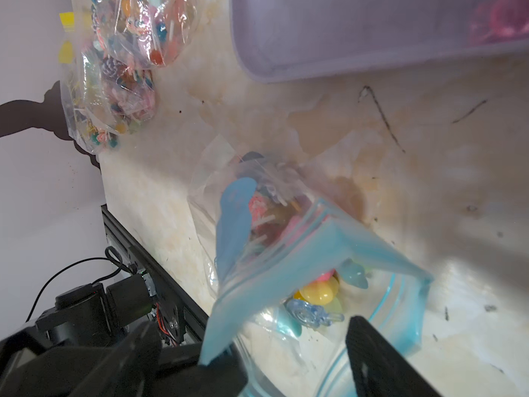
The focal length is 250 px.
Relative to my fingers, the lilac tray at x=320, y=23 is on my right.
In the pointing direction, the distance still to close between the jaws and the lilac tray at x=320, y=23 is 9cm.
